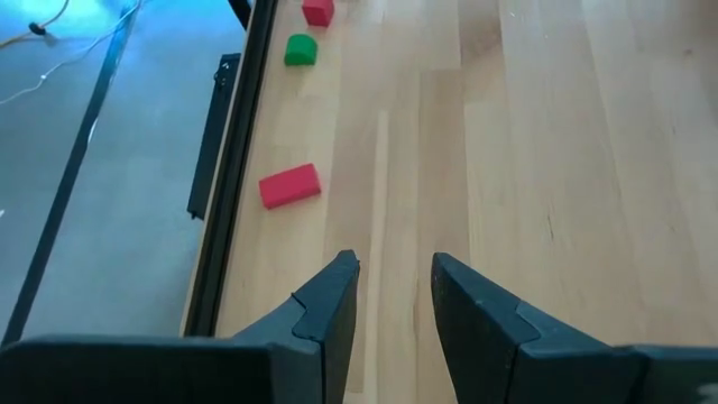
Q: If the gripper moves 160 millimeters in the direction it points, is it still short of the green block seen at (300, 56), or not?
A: Yes.
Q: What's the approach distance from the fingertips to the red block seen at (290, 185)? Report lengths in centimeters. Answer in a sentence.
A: Looking down the gripper's axis, the fingertips are behind the red block seen at (290, 185) by 26.6 centimeters.
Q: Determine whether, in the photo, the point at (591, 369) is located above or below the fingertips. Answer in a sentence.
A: The point at (591, 369) appears below the fingertips in the photo.
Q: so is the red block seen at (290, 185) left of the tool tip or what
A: Yes.
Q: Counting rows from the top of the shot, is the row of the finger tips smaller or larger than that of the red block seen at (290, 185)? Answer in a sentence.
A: The row number is larger for the finger tips.
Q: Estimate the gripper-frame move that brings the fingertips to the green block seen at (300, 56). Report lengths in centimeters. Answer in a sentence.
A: The TCP reaches the green block seen at (300, 56) after a tool-frame translation of 8.8 centimeters left, 7.7 centimeters up and 38.0 centimeters forward.
